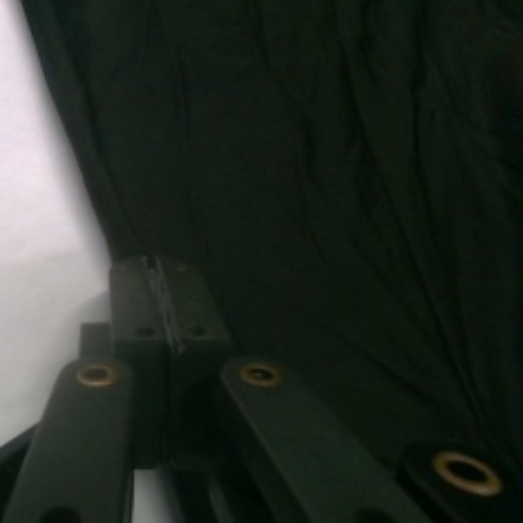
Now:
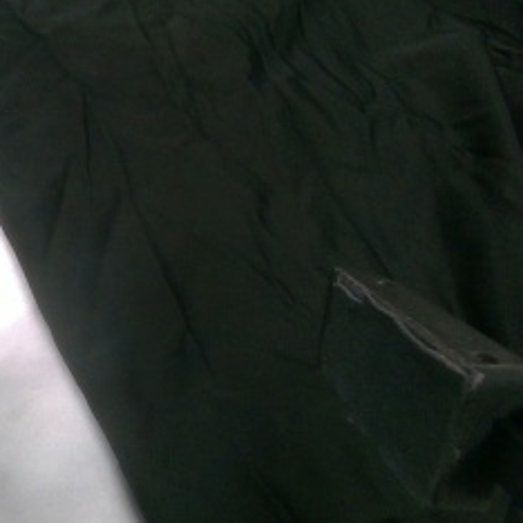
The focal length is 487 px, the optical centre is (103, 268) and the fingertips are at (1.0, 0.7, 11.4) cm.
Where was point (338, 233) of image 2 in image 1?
[372, 201]
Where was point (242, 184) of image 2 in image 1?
[294, 125]
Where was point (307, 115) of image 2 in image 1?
[364, 79]
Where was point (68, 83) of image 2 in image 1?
out of view
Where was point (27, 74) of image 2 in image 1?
out of view
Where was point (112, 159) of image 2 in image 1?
[172, 62]
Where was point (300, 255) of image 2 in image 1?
[334, 212]
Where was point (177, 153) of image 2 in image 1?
[238, 75]
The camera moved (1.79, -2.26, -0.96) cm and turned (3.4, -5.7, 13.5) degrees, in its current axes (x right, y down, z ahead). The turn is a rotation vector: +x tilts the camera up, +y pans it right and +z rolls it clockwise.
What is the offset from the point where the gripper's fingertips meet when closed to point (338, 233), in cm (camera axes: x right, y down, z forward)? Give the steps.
In image 1: (372, 201)
Lens distortion: small
With the camera's turn undone = (372, 201) rotated by (-3.4, 5.7, -13.5) degrees = (414, 157)
Shift in x = 414 - 338 = 76 px
Pixels from centre = 414 - 103 = 311 px
Depth = (focal length × move right - pixels from centre × move ahead) / shift = (487 × 1.79 - 311 × (-0.96)) / 76 = (871.73 - (-298.56)) / 76 = 1170.29 / 76 = 15.4 cm
Right of the camera = (x - centre x) × depth / focal length = (338 - 103) × 15.4 / 487 = 7.4 cm
Down from the camera = (y - centre y) × depth / focal length = (233 - 268) × 15.4 / 487 = -1.1 cm
From the fingertips = (right, down, depth) - fingertips = (7.4, -1.1, 15.4) - (1.0, 0.7, 11.4) = (6.4, -1.8, 4.0) cm
If I closed now, would that point be between the fingertips? no
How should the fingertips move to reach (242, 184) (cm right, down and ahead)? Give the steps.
In image 1: (294, 125)
Lens distortion: small
With the camera's turn undone = (294, 125) rotated by (-3.4, 5.7, -13.5) degrees = (311, 103)
Shift in y = 103 - 184 = -81 px
Pixels from centre = 103 - 268 = -165 px
Depth = (focal length × move down - pixels from centre × move ahead) / shift = (487 × (-2.26) - (-165) × (-0.96)) / (-81) = (-1100.62 - 158.4) / (-81) = -1259.02 / (-81) = 15.5 cm
Right of the camera = (x - centre x) × depth / focal length = (242 - 103) × 15.5 / 487 = 4.4 cm
Down from the camera = (y - centre y) × depth / focal length = (184 - 268) × 15.5 / 487 = -2.7 cm
From the fingertips = (right, down, depth) - fingertips = (4.4, -2.7, 15.5) - (1.0, 0.7, 11.4) = (3.4, -3.4, 4.1) cm
If I closed now, would that point be between the fingertips? no
